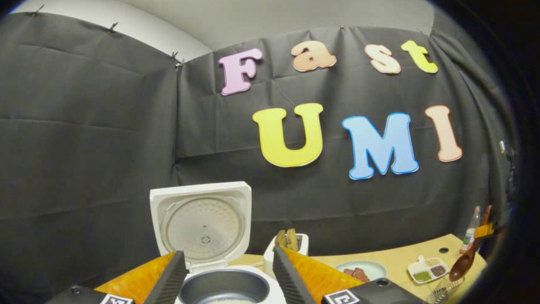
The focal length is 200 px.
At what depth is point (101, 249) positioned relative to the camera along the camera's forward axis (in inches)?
20.44

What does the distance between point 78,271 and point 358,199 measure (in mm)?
1329

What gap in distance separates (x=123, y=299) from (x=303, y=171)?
2.963 ft

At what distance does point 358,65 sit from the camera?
2.941 feet

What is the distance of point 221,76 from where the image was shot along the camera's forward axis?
1160 mm

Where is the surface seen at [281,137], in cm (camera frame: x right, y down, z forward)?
(5.6, -7.8, 95.9)

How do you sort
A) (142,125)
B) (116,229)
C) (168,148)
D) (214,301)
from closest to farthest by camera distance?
1. (214,301)
2. (116,229)
3. (142,125)
4. (168,148)

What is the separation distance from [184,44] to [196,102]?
5.826ft

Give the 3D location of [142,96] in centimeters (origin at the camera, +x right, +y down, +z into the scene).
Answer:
(-73.5, -39.9, 94.2)

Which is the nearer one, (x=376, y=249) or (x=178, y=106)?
(x=376, y=249)

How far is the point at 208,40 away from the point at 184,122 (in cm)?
226.9

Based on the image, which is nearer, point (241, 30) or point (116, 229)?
point (116, 229)

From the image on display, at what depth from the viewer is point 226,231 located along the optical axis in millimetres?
479

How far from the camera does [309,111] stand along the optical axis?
3.105 ft

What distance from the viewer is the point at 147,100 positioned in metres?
0.977

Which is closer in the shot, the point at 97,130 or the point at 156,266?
the point at 156,266

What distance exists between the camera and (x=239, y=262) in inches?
31.20

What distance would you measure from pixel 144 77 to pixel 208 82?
1.414 feet

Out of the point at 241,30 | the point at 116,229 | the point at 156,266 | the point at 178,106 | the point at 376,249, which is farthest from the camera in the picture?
the point at 241,30

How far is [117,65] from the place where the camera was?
0.762 metres

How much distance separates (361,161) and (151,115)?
117.5 centimetres

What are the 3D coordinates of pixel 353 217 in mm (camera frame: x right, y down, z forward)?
(410, 327, 811)

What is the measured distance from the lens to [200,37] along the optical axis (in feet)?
7.931
